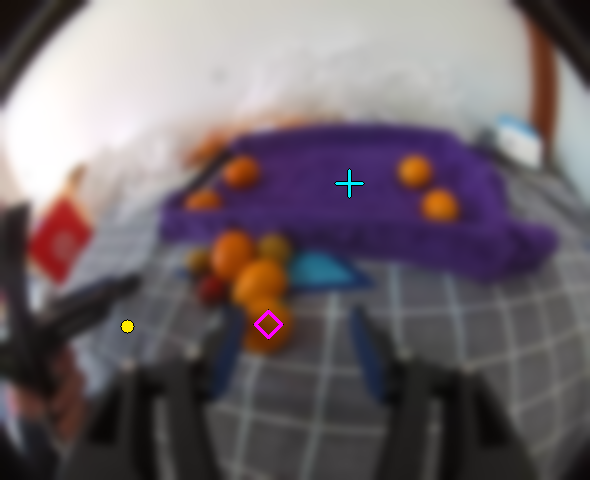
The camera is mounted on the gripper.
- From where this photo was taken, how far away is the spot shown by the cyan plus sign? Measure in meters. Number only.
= 0.229
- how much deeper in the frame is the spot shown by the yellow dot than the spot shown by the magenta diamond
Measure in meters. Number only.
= 0.040
